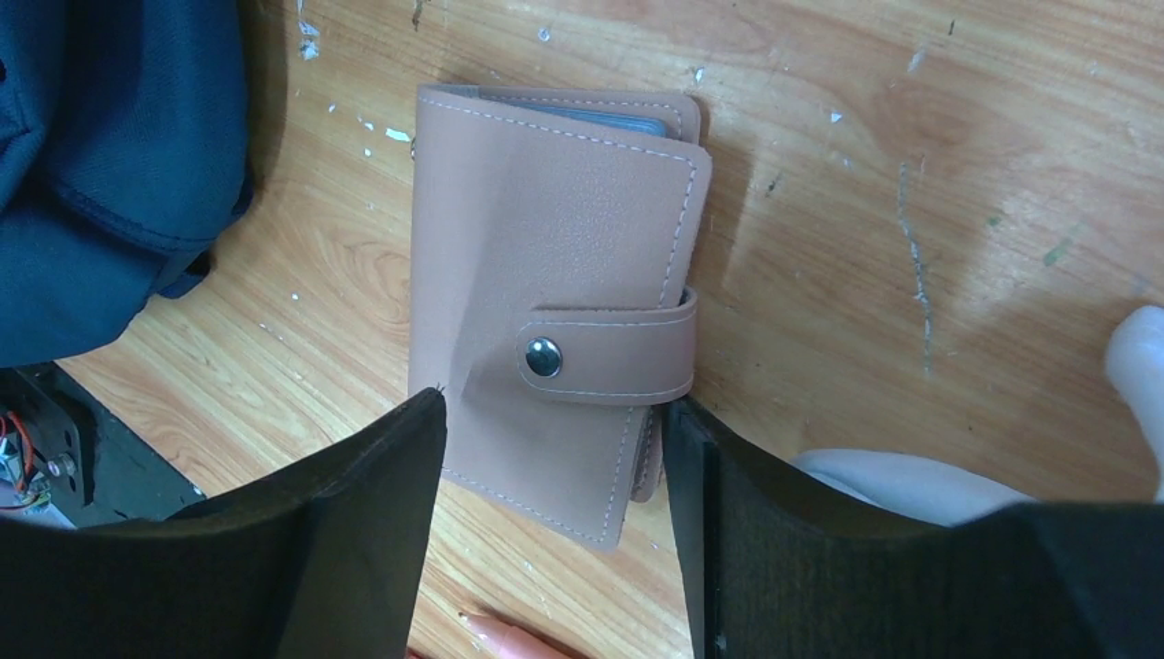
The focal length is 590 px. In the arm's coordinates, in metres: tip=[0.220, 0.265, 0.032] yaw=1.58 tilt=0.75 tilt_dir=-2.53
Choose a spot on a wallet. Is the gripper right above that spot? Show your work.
Wallet: pixel (549, 275)
Spot straight below the gripper: (552, 403)
Gap right in the picture ≈ 0.004 m
Gap up in the picture ≈ 0.035 m
Picture right, in the arm's axes = (cos(yaw), sin(yaw)) = (cos(1.58), sin(1.58)) = (-0.009, 1.000)
Picture up, in the arm's axes = (-sin(yaw), cos(yaw)) = (-1.000, -0.009)
Move = gap right × picture right + gap up × picture up = 0.004 × (-0.009, 1.000) + 0.035 × (-1.000, -0.009) = (-0.035, 0.004) m
New position = tip + move = (0.220, 0.265) + (-0.035, 0.004) = (0.185, 0.269) m
Length of the move = √((-0.035)² + 0.004²) = 0.035 m
Lined up (within 0.02 m)? 0.035 ≥ 0.02, so no
